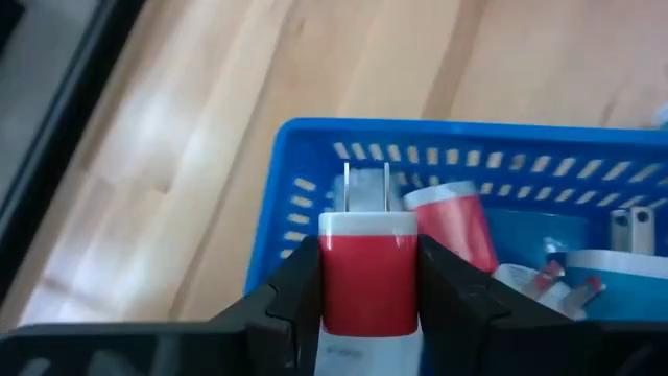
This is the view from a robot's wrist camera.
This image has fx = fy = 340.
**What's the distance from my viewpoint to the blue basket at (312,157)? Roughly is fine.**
14cm

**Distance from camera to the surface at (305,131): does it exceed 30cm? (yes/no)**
no

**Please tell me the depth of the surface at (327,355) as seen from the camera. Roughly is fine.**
12cm

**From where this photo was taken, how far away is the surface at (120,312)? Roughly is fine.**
21cm

